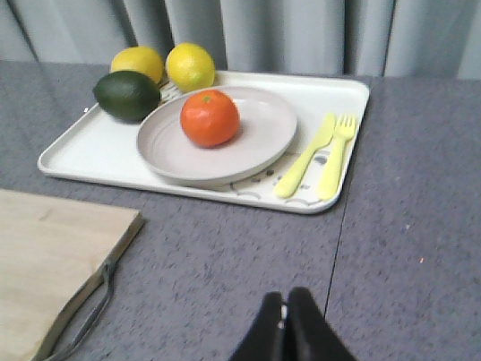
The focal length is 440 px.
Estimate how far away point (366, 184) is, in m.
0.486
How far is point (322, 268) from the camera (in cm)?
40.5
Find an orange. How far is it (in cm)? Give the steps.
Position in the image: (210, 119)
Edges: (197, 93), (222, 143)
Apparent size = √((222 − 197)² + (143 − 93)²) = 56 px
Actual size ≈ 6.6 cm
Distance from the camera = focal length × actual size ÷ apparent size = 440 × 6.6 ÷ 56 = 51.9 cm
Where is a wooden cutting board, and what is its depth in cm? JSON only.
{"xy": [56, 240], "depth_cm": 43.6}
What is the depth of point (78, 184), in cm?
52.6
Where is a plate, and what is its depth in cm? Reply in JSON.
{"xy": [185, 164], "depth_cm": 53.2}
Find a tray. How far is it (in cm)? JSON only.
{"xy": [96, 150], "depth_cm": 56.8}
